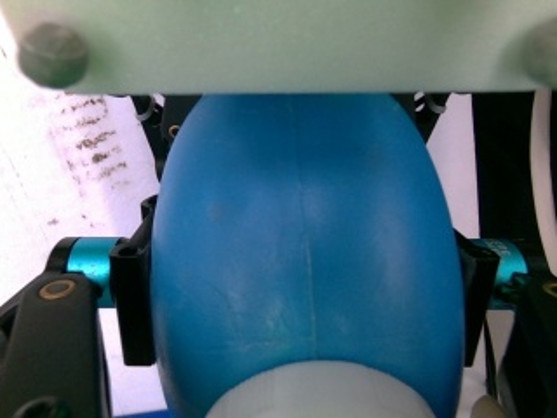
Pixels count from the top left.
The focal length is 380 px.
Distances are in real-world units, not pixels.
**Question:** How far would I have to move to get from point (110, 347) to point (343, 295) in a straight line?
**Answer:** Just about 0.280 m.

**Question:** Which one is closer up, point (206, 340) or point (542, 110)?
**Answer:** Point (206, 340) is in front.

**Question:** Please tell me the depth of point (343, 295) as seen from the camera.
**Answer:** Point (343, 295) sits about 0.065 m away.

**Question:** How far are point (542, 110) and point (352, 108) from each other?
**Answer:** Approximately 0.339 m.

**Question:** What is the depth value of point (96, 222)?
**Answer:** 0.256 m, roughly.

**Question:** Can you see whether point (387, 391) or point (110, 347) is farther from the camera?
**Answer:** Point (110, 347), it's more distant.

